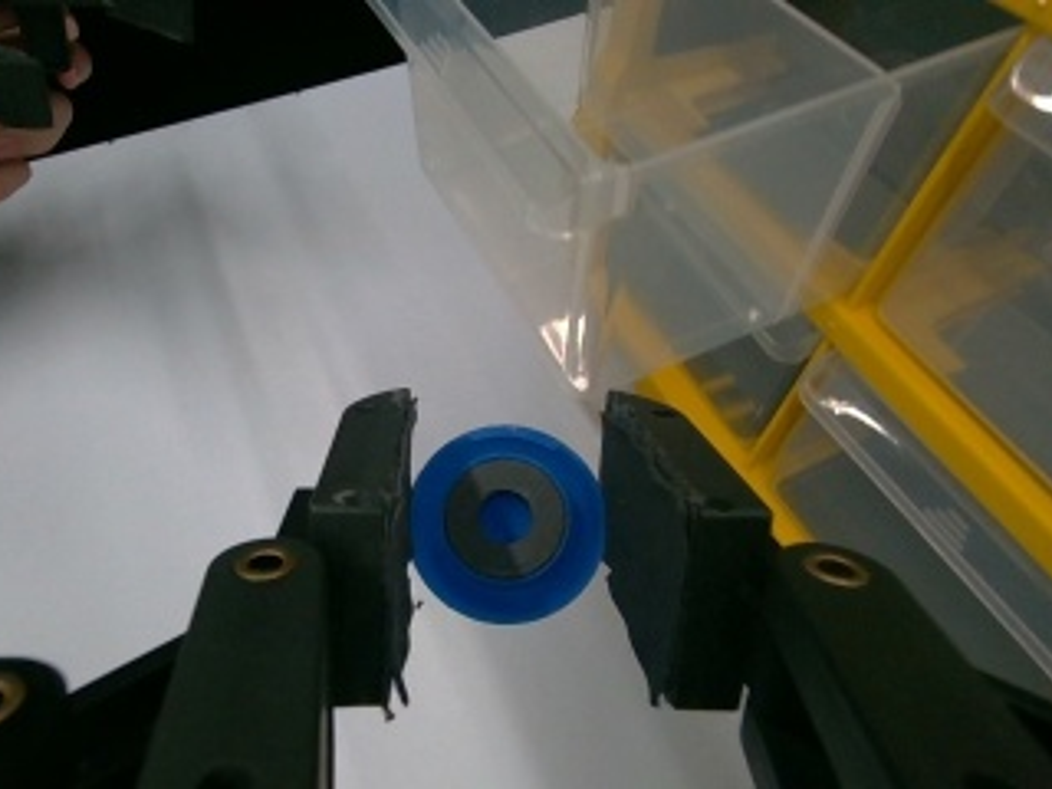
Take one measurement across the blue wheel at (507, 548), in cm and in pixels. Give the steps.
Real span ≈ 2.4 cm
Edges: (507, 429), (507, 622)
Span in pixels = 622 - 429 = 193 px
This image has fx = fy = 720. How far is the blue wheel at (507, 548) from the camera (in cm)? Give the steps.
Depth = focal length × real span / span in pixels = 720 × 2.4 / 193 = 9.0 cm
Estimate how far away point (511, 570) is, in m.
0.087
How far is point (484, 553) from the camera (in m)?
0.087
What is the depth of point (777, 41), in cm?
16.5
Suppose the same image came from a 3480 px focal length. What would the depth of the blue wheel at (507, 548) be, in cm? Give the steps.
Depth = focal length × real span / span in pixels = 3480 × 2.4 / 193 = 43.3 cm
